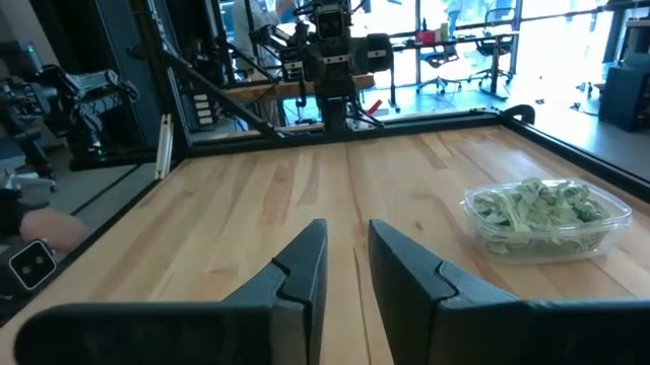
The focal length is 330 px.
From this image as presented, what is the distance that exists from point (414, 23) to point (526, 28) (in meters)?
1.375

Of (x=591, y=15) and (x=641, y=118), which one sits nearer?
(x=641, y=118)

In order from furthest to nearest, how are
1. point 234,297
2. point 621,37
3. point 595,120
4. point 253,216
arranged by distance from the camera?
point 621,37 → point 595,120 → point 253,216 → point 234,297

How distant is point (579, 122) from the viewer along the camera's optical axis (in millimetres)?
3108

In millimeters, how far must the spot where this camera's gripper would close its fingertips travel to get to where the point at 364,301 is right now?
222

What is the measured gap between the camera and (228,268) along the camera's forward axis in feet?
1.243

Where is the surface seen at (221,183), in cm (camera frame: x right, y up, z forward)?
(-18.7, -0.2, 61.2)

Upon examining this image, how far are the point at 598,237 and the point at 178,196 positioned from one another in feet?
1.915

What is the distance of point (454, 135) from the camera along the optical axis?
2.312ft

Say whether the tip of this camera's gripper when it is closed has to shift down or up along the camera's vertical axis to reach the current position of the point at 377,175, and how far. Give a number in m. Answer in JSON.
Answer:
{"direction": "up", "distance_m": 0.028}

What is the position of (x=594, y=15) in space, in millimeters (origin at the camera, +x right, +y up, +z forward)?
(3011, 1843, 3632)

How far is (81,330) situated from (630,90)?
375.4 centimetres

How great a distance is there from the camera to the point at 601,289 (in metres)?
0.287

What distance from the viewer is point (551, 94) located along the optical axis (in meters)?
3.757

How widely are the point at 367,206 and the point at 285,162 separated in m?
0.256

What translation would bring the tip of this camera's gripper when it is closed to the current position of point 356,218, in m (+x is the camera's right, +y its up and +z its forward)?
(0.035, -0.031, 0.335)

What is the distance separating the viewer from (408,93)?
4323mm

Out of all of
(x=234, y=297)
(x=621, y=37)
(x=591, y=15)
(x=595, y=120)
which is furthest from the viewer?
(x=591, y=15)

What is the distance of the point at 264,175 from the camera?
61.9 centimetres

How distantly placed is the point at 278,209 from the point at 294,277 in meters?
0.432

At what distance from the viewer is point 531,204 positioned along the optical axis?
0.328 m

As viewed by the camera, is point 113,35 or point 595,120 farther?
point 595,120

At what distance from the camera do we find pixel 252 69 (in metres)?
2.035

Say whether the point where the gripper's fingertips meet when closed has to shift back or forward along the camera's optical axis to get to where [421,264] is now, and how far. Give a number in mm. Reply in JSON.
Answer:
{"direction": "back", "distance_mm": 37}

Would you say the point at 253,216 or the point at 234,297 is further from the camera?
the point at 253,216

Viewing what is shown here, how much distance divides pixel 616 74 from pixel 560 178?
331.1cm

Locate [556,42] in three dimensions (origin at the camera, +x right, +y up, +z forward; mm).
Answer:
(2782, 1670, 3908)
